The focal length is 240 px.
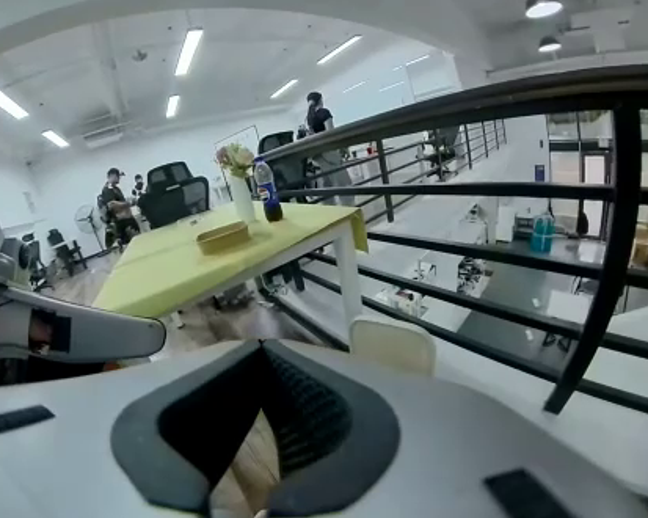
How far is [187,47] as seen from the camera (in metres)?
2.034

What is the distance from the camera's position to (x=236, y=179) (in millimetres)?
801

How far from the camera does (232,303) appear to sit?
176.2cm

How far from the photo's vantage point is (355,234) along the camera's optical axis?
79.4 centimetres

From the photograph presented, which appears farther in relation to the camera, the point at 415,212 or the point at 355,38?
the point at 355,38

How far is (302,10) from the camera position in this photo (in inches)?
53.03

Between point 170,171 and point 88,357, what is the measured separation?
161.3 cm

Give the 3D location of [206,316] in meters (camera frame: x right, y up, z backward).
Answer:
(-0.874, -0.463, -1.649)

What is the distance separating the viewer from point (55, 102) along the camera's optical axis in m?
2.026

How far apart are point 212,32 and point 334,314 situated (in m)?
4.693

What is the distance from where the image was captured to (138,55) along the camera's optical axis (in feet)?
5.648

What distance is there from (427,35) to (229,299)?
4103 millimetres

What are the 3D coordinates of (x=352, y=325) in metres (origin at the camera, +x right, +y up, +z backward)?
(0.062, -0.141, -0.511)

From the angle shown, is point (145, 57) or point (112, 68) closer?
point (145, 57)

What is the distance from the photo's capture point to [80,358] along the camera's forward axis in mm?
79

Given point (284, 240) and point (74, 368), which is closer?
point (74, 368)

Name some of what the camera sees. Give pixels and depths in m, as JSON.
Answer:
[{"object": "pale lid", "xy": [393, 344], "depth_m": 0.488}]

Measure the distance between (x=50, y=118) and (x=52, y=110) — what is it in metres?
0.369
